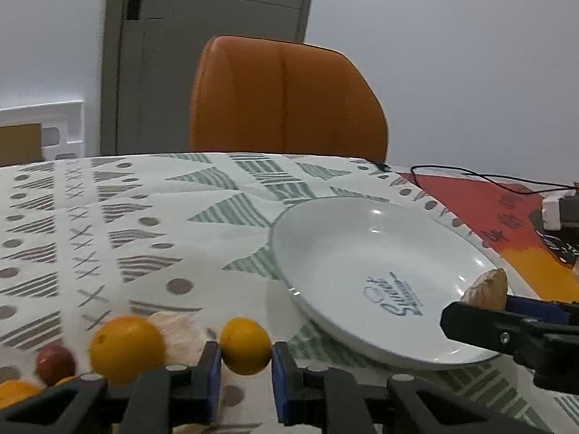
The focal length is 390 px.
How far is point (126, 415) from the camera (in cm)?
7.4
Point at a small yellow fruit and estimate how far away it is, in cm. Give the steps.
Location: (245, 342)
Opposite edges: (245, 318), (245, 375)
Apparent size = 375 - 318 = 57 px
Real size ≈ 2.2 cm
Depth = focal length × real size / apparent size = 390 × 2.2 / 57 = 15.1 cm
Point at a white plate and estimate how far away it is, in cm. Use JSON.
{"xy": [372, 271], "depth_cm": 31.9}
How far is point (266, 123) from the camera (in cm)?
76.0
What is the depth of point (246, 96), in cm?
70.4
